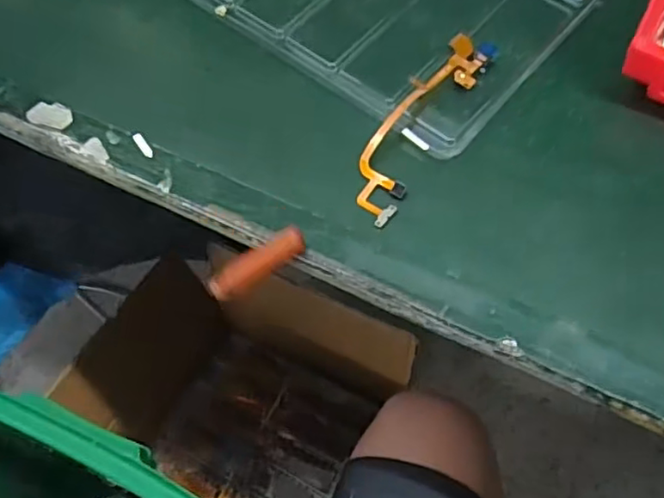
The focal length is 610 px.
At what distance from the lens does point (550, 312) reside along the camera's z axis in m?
0.266

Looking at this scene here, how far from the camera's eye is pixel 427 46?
0.351m

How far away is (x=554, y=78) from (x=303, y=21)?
0.501 feet

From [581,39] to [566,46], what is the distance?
0.011 m

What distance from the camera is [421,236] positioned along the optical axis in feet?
0.965

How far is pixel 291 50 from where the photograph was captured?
0.363m

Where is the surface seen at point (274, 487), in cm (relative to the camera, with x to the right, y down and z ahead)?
(-7.4, 31.6, 82.7)

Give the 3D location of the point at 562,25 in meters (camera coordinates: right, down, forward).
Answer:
(0.135, -0.132, 0.350)

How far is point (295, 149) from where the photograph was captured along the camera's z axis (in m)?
0.333

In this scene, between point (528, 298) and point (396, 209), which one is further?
point (396, 209)

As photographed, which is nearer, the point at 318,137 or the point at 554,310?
the point at 554,310

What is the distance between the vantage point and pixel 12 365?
1096 mm

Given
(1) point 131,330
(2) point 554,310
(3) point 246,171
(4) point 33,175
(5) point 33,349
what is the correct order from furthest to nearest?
1. (5) point 33,349
2. (1) point 131,330
3. (4) point 33,175
4. (3) point 246,171
5. (2) point 554,310

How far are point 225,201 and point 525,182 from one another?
0.152 meters

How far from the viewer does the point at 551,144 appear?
31.2 centimetres

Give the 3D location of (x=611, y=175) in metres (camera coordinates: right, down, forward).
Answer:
(0.142, -0.038, 0.299)

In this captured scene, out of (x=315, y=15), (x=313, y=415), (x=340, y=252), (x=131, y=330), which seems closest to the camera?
(x=340, y=252)

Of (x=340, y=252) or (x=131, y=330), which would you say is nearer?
(x=340, y=252)

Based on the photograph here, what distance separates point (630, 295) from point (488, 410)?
2.411 ft

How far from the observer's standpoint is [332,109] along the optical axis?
0.342m

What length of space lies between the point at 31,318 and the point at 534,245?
0.558m

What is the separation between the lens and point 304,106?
1.135 ft

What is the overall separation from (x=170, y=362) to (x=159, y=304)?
90 mm
